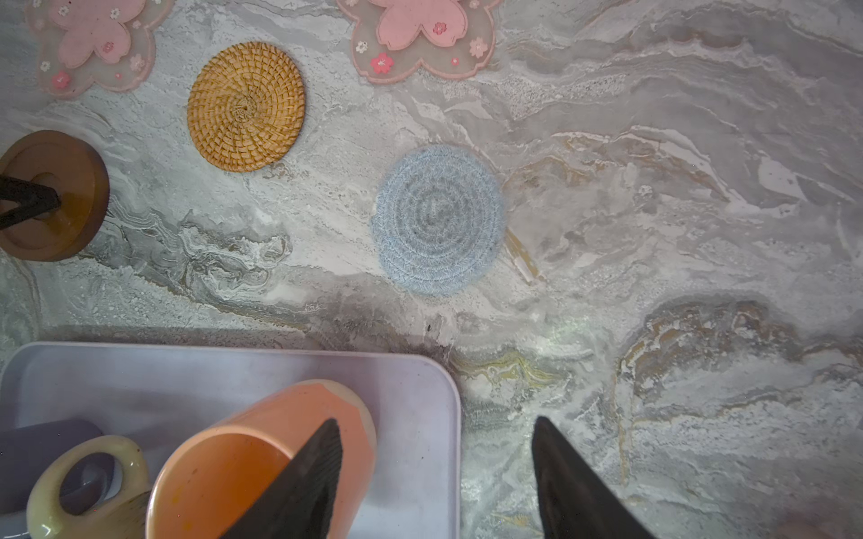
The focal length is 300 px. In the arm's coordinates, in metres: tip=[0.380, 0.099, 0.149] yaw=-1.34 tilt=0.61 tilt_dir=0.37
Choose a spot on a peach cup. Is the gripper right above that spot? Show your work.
Peach cup: at (224, 462)
Spot straight below the gripper: (449, 362)
Gap right in the picture ≈ -0.133 m
Gap up in the picture ≈ -0.050 m
Picture right, in the arm's axes = (cos(yaw), sin(yaw)) = (cos(-1.34), sin(-1.34)) = (0.229, -0.973)
Picture up, in the arm's axes = (-sin(yaw), cos(yaw)) = (0.973, 0.229)
Move = gap right × picture right + gap up × picture up = -0.133 × (0.229, -0.973) + (-0.050) × (0.973, 0.229) = (-0.079, 0.118) m
Goal = tip + move = (0.380, 0.099) + (-0.079, 0.118) = (0.301, 0.217) m
Length of the move = √((-0.079)² + 0.118²) = 0.142 m
Lined up (within 0.02 m)? 0.142 ≥ 0.02, so no
